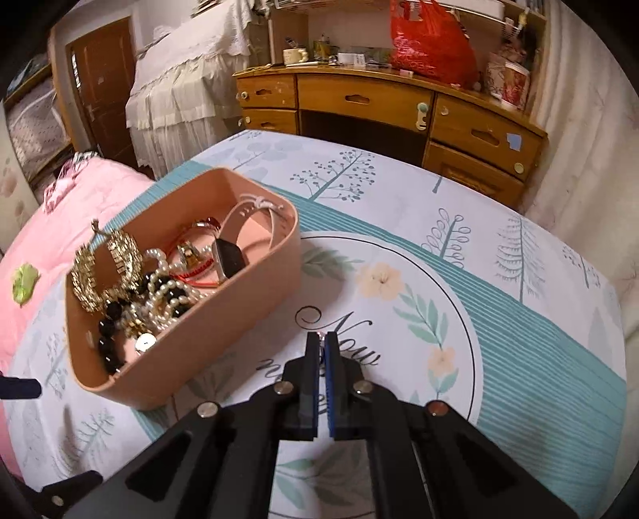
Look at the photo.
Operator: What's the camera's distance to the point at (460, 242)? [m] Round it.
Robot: 0.19 metres
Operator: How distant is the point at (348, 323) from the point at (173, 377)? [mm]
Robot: 111 millimetres
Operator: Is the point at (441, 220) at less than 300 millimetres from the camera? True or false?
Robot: true
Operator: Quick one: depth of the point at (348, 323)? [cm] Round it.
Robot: 15 centimetres
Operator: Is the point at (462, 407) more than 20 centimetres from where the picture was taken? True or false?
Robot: false
